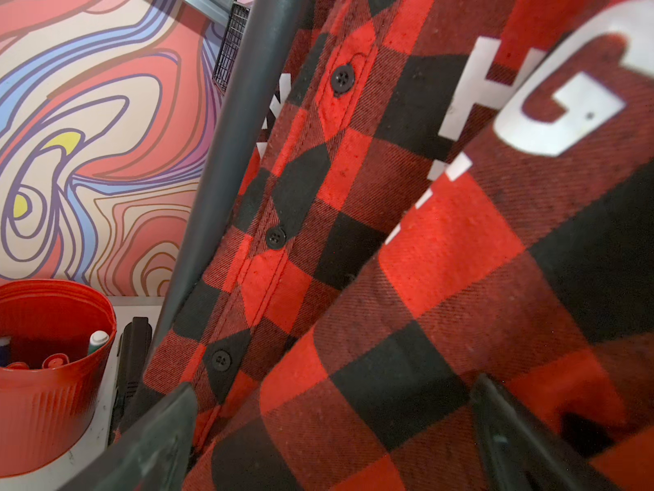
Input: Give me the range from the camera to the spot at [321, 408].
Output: It's roughly 10.5 centimetres from the lens.
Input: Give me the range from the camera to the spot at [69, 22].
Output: It's roughly 29.4 centimetres from the lens.
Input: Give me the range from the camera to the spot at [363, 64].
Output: It's roughly 13.4 centimetres from the lens.
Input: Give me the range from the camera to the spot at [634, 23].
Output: It's roughly 6.8 centimetres from the lens.
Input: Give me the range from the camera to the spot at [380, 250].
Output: It's roughly 10.5 centimetres from the lens.
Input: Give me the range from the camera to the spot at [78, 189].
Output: It's roughly 38.2 centimetres from the lens.
